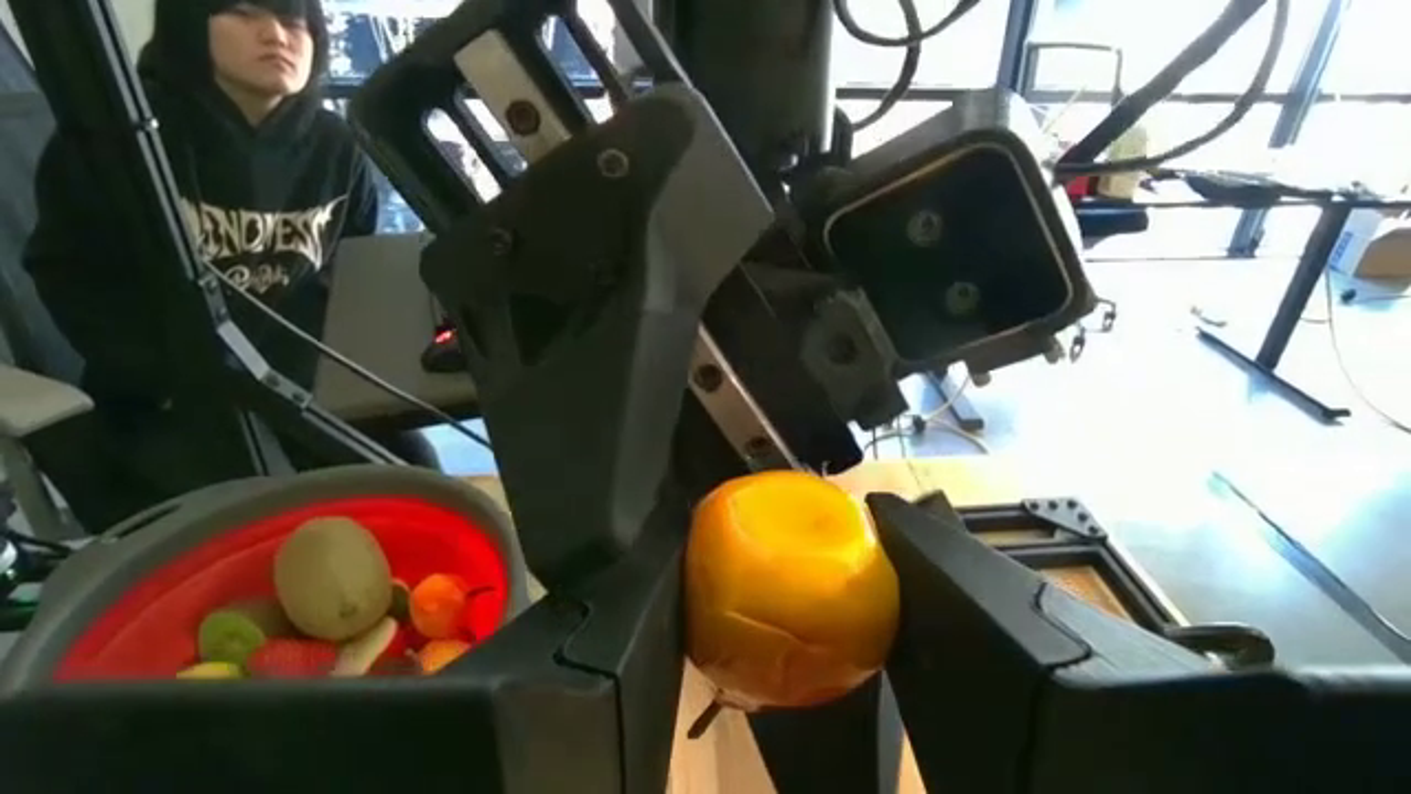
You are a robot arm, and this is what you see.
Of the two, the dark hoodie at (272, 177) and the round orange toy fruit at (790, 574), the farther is the dark hoodie.
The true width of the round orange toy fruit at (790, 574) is 2.6 cm.
